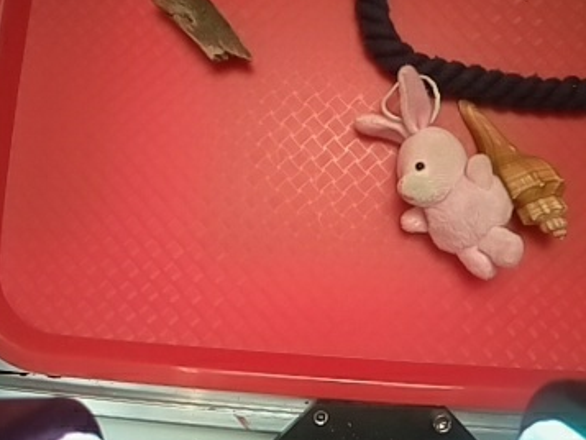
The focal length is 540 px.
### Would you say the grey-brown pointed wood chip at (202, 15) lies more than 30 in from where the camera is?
No.

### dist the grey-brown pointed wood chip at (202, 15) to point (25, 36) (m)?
approx 0.105 m

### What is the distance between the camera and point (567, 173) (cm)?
The camera is 27.0 cm from point (567, 173).

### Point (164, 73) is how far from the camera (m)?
Approximately 0.292 m.

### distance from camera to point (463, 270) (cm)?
Its depth is about 26.7 cm.

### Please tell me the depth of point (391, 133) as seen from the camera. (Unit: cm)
Close to 26.8 cm.

